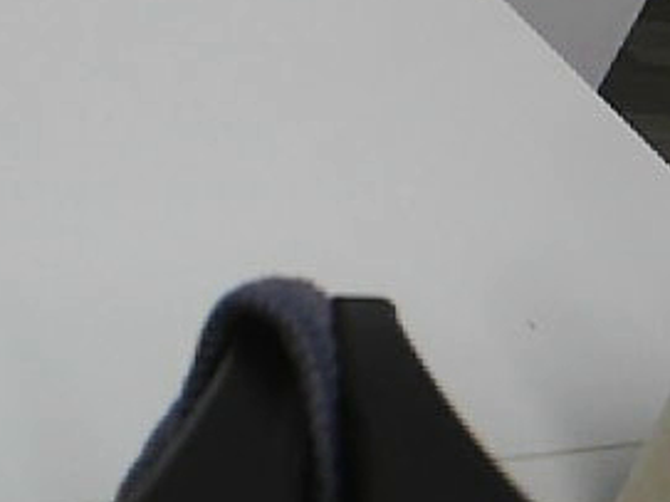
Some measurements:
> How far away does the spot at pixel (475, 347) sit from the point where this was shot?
30.0 inches.
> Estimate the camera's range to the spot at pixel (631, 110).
113.6 inches.
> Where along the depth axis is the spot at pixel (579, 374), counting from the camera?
30.6 inches.
